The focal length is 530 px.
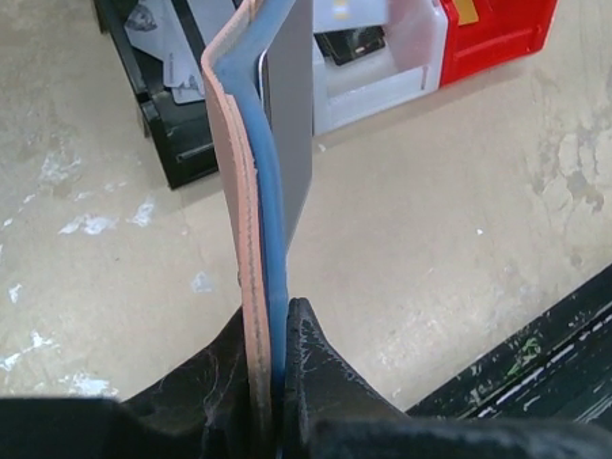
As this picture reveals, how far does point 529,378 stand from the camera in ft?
1.58

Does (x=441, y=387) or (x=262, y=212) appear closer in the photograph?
(x=262, y=212)

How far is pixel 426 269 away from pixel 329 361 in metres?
0.38

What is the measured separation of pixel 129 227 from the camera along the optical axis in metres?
0.41

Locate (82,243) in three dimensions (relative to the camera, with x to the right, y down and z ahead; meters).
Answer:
(-0.168, 0.011, 0.396)

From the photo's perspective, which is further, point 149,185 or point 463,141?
point 463,141

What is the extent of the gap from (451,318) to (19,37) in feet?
1.38

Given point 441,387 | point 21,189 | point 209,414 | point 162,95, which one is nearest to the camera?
point 209,414

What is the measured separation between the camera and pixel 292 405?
0.251ft

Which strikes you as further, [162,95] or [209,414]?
[162,95]

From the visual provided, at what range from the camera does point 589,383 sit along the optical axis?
1.625 feet

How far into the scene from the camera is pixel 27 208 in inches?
15.30

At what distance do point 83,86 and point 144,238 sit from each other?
5.02 inches

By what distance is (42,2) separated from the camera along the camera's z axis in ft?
1.33

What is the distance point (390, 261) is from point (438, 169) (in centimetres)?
9.8

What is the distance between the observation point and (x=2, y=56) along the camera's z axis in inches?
15.50

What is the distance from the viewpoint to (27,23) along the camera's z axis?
401 millimetres

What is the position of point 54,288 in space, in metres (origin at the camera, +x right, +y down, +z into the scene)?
(-0.185, 0.043, 0.388)

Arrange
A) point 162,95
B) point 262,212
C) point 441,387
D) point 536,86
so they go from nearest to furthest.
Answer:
1. point 262,212
2. point 162,95
3. point 441,387
4. point 536,86

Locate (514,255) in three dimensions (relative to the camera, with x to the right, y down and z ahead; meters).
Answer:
(0.195, 0.025, 0.492)

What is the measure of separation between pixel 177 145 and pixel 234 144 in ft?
1.10

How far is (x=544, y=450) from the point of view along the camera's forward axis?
0.03m

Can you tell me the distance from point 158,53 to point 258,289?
0.37 meters
